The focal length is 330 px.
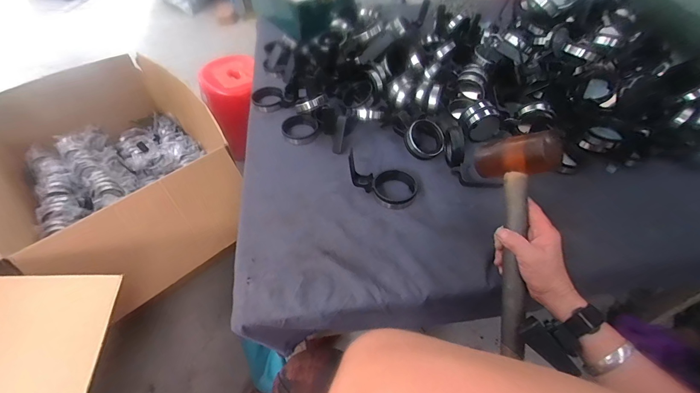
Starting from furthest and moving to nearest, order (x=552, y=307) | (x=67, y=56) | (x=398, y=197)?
1. (x=67, y=56)
2. (x=398, y=197)
3. (x=552, y=307)

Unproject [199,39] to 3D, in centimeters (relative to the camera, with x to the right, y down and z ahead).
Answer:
(-87.0, -91.2, 192.6)

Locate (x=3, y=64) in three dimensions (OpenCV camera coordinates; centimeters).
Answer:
(-174.3, -66.5, 167.2)

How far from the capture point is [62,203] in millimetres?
899

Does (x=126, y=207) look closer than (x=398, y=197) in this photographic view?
No

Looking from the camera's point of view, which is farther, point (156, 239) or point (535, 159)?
point (156, 239)

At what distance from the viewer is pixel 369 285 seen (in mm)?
447

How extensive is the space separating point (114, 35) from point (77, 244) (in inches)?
72.72

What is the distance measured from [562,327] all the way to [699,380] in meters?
0.737

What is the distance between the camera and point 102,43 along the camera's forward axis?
187.4 cm

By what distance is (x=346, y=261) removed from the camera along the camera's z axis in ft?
1.548

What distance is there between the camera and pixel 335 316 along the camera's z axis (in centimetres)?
43.9

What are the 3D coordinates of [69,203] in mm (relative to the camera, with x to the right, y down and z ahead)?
(-764, 19, 905)

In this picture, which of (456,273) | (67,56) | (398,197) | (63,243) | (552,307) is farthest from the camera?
(67,56)

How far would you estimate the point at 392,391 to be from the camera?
0.179m

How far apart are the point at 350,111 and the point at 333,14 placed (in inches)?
16.50

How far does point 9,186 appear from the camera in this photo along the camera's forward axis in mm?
902

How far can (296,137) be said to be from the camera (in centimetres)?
64.2

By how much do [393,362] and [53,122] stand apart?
4.695 ft

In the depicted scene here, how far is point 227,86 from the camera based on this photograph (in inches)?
49.40

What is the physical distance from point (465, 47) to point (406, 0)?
5.693 ft

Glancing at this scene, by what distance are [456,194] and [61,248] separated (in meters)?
0.729

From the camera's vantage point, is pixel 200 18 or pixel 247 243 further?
pixel 200 18
